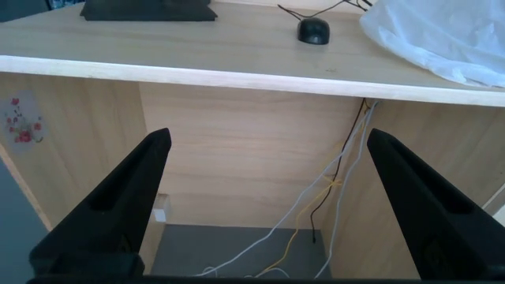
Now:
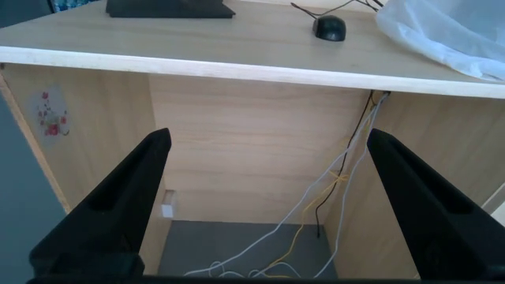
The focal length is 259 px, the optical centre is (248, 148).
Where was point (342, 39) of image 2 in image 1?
[326, 42]
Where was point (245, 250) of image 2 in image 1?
[239, 255]
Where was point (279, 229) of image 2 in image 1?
[273, 233]
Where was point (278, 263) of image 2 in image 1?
[272, 269]
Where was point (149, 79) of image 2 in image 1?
[138, 84]
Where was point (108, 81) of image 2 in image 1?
[90, 86]
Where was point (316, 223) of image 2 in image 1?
[312, 228]
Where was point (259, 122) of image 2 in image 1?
[250, 126]
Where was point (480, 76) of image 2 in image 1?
[463, 81]
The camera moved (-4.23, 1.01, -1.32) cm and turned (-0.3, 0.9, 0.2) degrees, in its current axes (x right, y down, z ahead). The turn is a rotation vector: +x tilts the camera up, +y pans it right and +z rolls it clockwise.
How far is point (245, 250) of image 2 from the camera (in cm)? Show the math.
Match in image 1: (239, 255)
Lens distortion: small
Corrected for the turn = (239, 255) rotated by (0.3, -0.9, -0.2) degrees = (235, 254)
Disparity in x = 235 − 245 = -10 px
Pixels from centre = 235 − 248 = -13 px
Depth = (focal length × move right − pixels from centre × move ahead) / disparity = (259 × (-4.23) − (-13) × (-1.32)) / (-10) = (-1095.57 − 17.16) / (-10) = -1112.73 / (-10) = 111.3 cm
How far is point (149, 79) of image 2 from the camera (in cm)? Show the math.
Match in image 1: (138, 84)
Lens distortion: small
Corrected for the turn = (138, 84) rotated by (0.3, -0.9, -0.2) degrees = (133, 83)
Disparity in x = 133 − 149 = -16 px
Pixels from centre = 133 − 248 = -115 px
Depth = (focal length × move right − pixels from centre × move ahead) / disparity = (259 × (-4.23) − (-115) × (-1.32)) / (-16) = (-1095.57 − 151.8) / (-16) = -1247.37 / (-16) = 78.0 cm
